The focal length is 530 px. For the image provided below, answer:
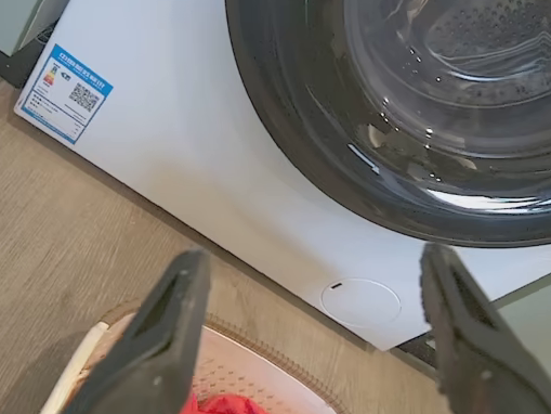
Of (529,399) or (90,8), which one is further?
(90,8)

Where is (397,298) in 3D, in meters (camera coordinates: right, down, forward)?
(0.168, 0.125, 0.718)

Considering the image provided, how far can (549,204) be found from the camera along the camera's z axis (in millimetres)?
520

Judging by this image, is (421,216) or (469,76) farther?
(421,216)

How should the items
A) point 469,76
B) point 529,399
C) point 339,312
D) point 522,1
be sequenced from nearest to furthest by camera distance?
point 529,399
point 522,1
point 469,76
point 339,312

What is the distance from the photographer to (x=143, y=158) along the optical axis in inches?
25.11

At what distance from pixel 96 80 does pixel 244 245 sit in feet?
0.886

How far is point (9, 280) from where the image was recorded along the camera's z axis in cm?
56.5

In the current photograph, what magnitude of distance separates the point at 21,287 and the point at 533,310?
633 mm

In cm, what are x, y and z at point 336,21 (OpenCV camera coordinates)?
(5.5, -16.7, 47.1)

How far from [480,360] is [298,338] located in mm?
704

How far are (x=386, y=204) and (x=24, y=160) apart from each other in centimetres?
42.1

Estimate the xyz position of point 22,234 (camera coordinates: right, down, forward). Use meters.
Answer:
(-0.270, 0.029, 0.598)

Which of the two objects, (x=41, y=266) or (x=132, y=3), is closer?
(x=132, y=3)

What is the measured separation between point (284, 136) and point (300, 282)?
0.906 feet

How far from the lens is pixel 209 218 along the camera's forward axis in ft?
2.252

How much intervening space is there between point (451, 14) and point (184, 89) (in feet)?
0.897

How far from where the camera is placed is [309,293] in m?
0.752

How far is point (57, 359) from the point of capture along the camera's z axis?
551 millimetres

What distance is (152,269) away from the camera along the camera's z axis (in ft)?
2.200

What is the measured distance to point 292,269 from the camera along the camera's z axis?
721 mm

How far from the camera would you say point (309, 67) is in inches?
19.21

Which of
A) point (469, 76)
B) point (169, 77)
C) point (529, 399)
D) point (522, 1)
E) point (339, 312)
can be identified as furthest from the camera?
point (339, 312)
